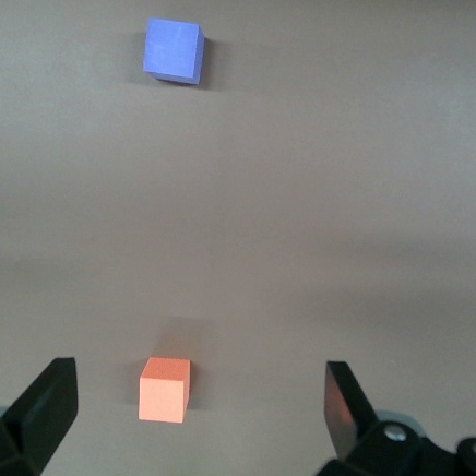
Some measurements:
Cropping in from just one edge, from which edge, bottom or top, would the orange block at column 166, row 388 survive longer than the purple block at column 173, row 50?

Top.

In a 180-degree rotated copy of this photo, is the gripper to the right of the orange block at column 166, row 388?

No.

